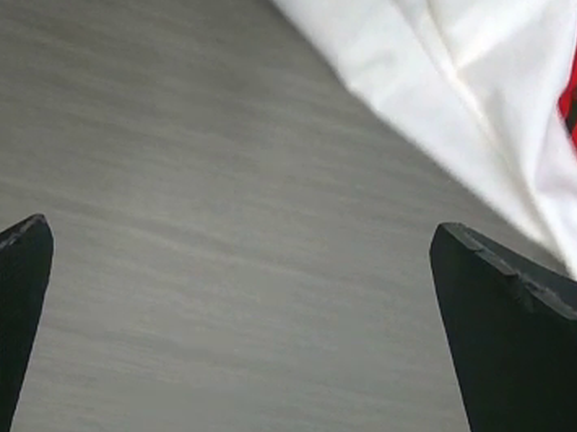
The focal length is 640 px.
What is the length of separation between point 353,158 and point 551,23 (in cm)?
12.5

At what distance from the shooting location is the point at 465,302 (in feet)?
0.436

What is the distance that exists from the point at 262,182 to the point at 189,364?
11.3 centimetres

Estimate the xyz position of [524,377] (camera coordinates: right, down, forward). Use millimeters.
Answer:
(38, 26, 107)

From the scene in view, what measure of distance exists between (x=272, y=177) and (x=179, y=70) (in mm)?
77

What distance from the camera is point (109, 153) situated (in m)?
0.331

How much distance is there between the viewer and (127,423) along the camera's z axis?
0.372 metres

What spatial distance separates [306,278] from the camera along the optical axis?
0.373m

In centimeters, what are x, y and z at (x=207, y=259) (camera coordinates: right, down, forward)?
(-4.5, 2.3, 35.7)

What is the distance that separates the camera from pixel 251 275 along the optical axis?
0.365 m

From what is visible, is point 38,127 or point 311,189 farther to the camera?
point 311,189

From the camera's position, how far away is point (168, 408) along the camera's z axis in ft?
1.230

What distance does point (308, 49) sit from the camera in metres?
0.340

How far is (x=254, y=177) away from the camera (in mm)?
352

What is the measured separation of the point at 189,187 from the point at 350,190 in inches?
3.59

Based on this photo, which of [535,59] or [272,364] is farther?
[272,364]

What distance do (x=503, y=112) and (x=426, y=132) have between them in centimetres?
4.4

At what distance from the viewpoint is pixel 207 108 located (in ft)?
1.102

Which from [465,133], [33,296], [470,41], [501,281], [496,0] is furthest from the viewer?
[465,133]

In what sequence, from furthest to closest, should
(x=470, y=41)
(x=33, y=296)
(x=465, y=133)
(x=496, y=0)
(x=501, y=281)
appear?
(x=465, y=133), (x=470, y=41), (x=496, y=0), (x=33, y=296), (x=501, y=281)

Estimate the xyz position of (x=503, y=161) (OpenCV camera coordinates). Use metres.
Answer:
(0.126, -0.032, 0.379)

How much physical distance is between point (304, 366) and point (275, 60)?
0.179 m
